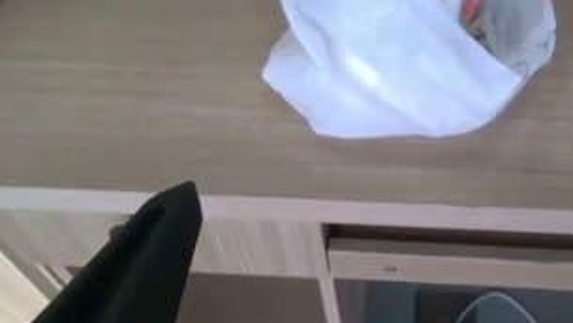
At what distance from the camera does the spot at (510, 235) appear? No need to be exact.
50 centimetres
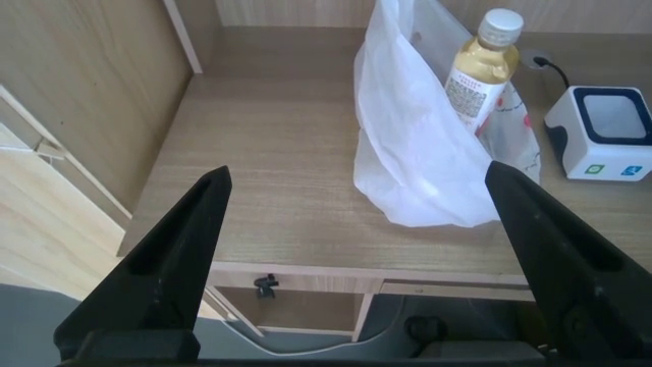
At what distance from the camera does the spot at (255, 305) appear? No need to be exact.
85 centimetres
